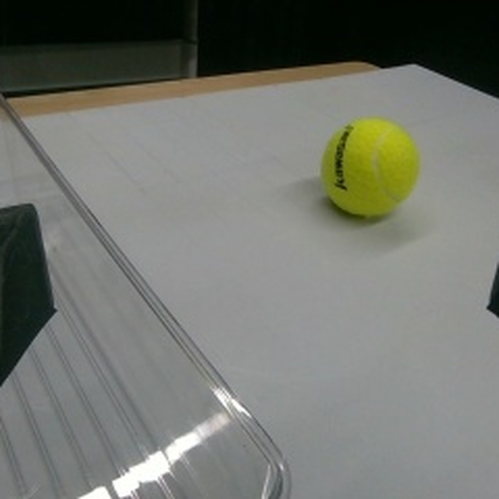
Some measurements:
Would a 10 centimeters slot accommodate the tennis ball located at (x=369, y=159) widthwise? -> yes
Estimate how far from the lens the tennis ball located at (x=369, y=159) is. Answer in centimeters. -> 28.7 centimeters
